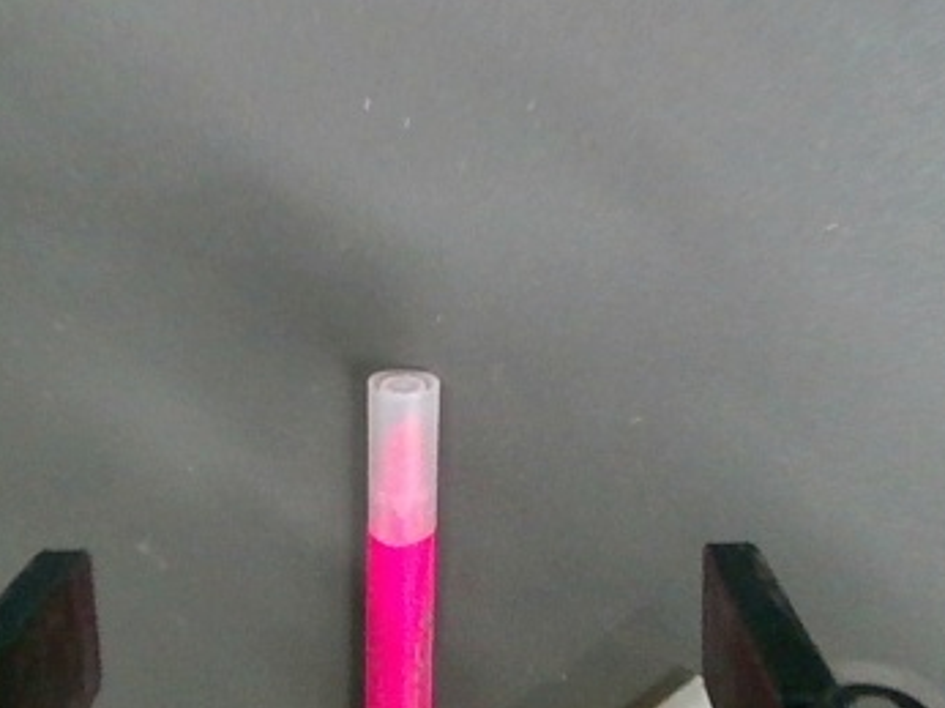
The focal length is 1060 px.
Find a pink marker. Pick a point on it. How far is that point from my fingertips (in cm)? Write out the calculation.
Where the fingertips would meet: pixel (403, 617), depth ≈ 16.4 cm
Pink marker: pixel (400, 695), depth ≈ 24.6 cm
Forward = object depth − fingertip depth = 24.6 − 16.4 = 8.2 cm
Right of the fingertips ≈ -0.6 cm
Down from the fingertips ≈ 5.0 cm
Total distance = √(forward² + right² + down²) = √(8.2² + (-0.6)² + 5.0²) = 9.6 cm
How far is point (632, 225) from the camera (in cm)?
22.7
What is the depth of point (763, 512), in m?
0.243
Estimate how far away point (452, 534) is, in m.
0.245
